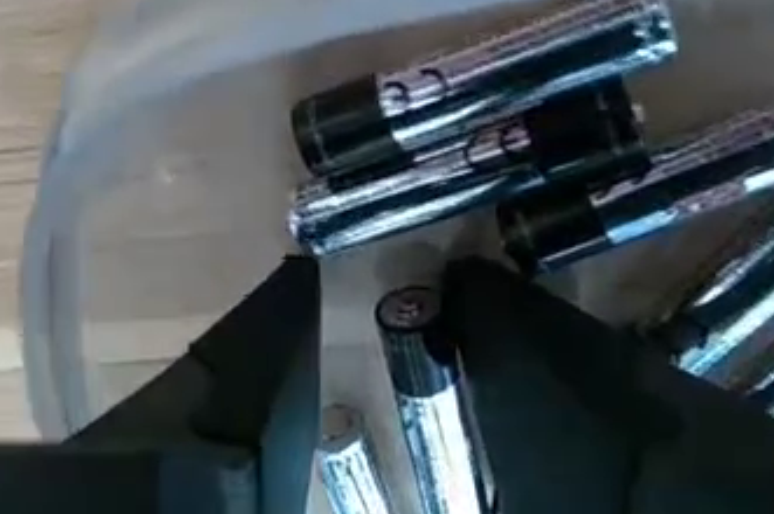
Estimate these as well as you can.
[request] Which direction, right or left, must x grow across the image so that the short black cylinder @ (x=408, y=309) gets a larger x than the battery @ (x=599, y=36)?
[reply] Left
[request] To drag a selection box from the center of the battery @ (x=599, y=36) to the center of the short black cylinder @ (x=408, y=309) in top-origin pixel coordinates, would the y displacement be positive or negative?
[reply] Positive
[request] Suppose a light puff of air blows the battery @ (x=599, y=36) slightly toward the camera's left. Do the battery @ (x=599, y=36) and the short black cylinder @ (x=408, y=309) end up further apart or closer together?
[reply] Closer together
